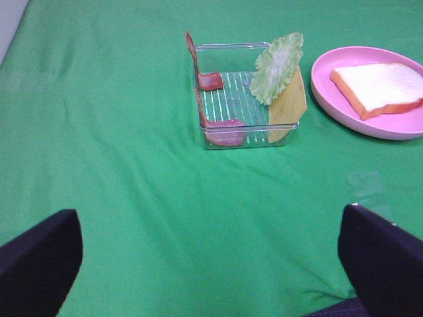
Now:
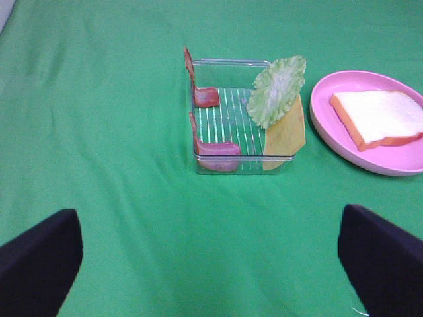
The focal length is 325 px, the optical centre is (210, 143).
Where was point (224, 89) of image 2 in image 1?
[227, 73]
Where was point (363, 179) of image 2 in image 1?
[368, 145]
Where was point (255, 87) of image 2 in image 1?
[256, 68]
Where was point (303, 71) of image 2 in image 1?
[300, 45]
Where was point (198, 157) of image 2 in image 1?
[205, 130]
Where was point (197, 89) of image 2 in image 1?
[200, 74]
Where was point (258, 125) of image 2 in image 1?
[262, 102]
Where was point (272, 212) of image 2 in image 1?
[280, 180]
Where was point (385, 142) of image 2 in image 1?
[387, 110]
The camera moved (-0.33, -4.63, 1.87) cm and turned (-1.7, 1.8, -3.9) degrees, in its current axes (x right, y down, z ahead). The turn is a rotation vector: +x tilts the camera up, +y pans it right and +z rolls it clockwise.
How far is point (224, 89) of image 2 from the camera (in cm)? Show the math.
In image 1: (227, 73)
Lens distortion: small
Without the rotation = (227, 73) rotated by (1.7, -1.8, 3.9) degrees = (222, 64)
Parallax in y = 64 - 89 = -25 px
Pixels from centre = 64 - 143 = -79 px
Depth = (focal length * move down - pixels from centre * move ahead) / parallax = (325 * (-4.63) - (-79) * 1.87) / (-25) = (-1504.75 - (-147.73)) / (-25) = -1357.02 / (-25) = 54.3 cm
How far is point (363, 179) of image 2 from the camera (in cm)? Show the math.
In image 1: (368, 145)
Lens distortion: small
Without the rotation = (368, 145) rotated by (1.7, -1.8, 3.9) degrees = (355, 146)
Parallax in y = 146 - 179 = -33 px
Pixels from centre = 146 - 143 = 3 px
Depth = (focal length * move down - pixels from centre * move ahead) / parallax = (325 * (-4.63) - 3 * 1.87) / (-33) = (-1504.75 - 5.61) / (-33) = -1510.36 / (-33) = 45.8 cm
